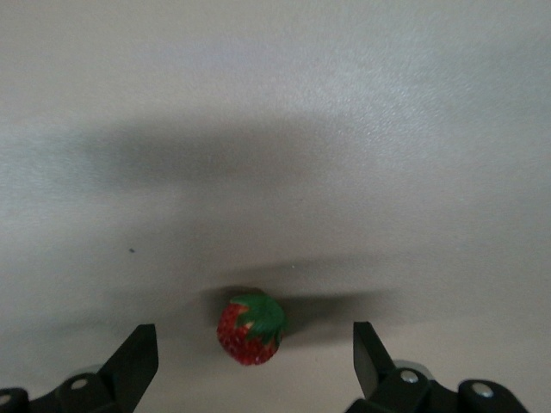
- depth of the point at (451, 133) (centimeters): 15.7
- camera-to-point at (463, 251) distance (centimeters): 17.0
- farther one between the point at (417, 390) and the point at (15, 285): point at (15, 285)
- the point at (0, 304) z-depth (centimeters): 18.4
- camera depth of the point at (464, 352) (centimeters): 18.3
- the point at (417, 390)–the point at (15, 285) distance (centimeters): 20.3
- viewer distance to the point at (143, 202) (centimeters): 16.9
